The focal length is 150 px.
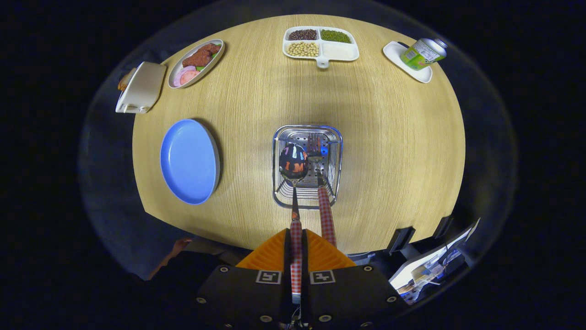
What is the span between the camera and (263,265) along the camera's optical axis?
7.9cm

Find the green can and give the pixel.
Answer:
[422,53]

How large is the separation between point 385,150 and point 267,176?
22.6 cm

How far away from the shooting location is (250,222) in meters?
0.30

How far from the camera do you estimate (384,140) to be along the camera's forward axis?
0.773 feet

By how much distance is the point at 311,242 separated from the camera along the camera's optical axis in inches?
4.48

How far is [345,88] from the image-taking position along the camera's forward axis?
0.23m

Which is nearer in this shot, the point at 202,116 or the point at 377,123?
the point at 377,123

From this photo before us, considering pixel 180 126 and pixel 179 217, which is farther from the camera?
pixel 179 217

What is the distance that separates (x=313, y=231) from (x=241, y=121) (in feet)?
0.95

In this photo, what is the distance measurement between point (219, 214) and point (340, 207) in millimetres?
270

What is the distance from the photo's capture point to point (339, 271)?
0.06 m

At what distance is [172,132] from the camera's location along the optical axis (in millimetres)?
248

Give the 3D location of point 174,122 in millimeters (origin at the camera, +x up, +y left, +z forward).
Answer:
(145, 319, 273)

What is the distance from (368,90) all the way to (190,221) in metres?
0.57

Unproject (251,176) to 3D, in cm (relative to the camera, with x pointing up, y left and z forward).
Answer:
(-1.2, 8.6, 27.7)

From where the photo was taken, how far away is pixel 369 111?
0.751ft

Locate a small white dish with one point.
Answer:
(420, 75)

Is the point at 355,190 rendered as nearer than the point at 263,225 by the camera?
Yes
